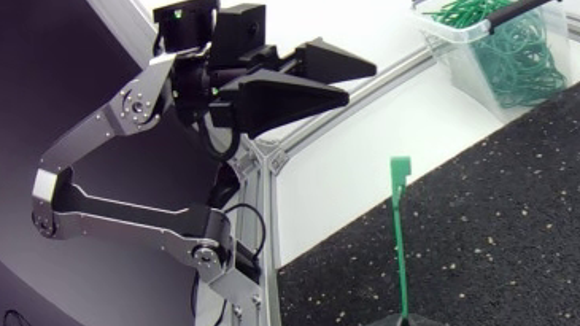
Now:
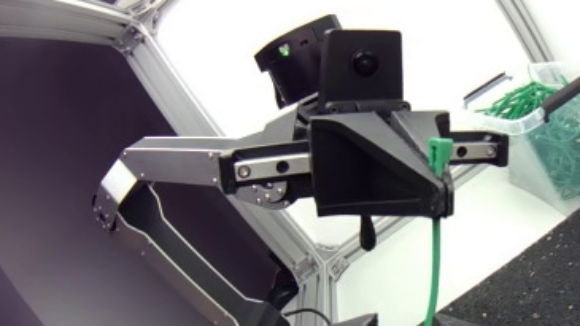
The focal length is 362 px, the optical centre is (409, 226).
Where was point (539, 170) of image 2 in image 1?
[480, 78]
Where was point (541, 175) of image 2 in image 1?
[482, 82]
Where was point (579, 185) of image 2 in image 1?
[520, 95]
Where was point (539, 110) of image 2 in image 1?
[485, 22]
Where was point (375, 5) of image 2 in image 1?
out of view
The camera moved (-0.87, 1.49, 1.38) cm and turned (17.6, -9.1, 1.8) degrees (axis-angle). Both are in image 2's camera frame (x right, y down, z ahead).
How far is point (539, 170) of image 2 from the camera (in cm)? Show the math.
Same point in image 1: (480, 78)
Lens distortion: too large to triangulate
Depth by eye ≈ 47.5 cm
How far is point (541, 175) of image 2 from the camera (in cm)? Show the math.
Same point in image 1: (482, 82)
Lens distortion: too large to triangulate
Depth by eye ≈ 48.3 cm
